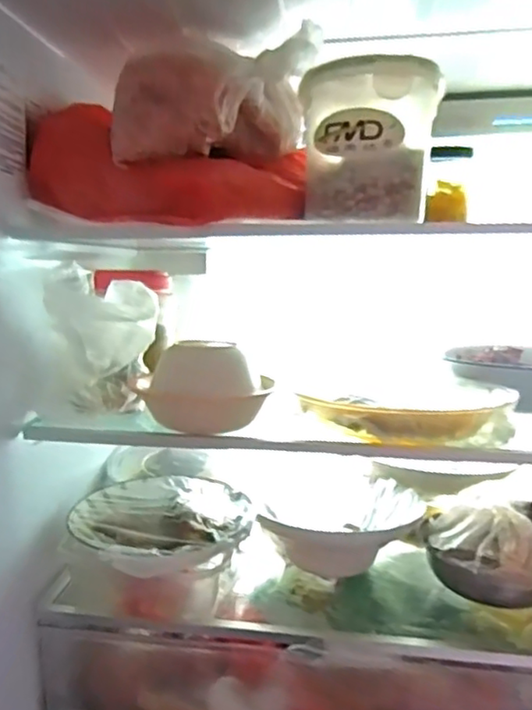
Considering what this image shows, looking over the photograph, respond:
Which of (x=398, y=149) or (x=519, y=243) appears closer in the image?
(x=398, y=149)

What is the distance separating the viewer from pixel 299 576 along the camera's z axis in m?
0.69

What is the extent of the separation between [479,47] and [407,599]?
22.55 inches

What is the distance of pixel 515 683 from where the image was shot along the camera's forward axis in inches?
20.73

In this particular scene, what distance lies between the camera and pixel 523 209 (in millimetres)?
771

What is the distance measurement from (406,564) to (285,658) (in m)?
0.28

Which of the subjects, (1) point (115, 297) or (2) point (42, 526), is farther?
(2) point (42, 526)

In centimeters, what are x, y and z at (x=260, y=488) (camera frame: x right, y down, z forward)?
(-0.6, 14.8, 68.0)

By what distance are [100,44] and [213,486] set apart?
45.2 cm

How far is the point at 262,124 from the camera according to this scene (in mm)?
550

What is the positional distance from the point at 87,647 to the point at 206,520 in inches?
7.75

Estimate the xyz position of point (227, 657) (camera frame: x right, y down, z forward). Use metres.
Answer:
(-0.037, 0.292, 0.582)

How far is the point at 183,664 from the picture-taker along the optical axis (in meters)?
0.58

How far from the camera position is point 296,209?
1.799ft

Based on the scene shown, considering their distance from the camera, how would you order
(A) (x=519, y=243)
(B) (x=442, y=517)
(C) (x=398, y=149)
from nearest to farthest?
1. (C) (x=398, y=149)
2. (B) (x=442, y=517)
3. (A) (x=519, y=243)

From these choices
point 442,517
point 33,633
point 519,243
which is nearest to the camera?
point 33,633

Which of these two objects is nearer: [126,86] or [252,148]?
[126,86]

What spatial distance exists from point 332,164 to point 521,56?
0.32 metres

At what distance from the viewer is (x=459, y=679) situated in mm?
525

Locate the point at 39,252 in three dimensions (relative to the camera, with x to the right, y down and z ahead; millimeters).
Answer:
(-203, -91, 554)

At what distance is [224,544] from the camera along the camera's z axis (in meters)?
0.54

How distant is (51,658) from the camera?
0.57 meters

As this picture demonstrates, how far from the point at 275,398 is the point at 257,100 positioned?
24.9cm
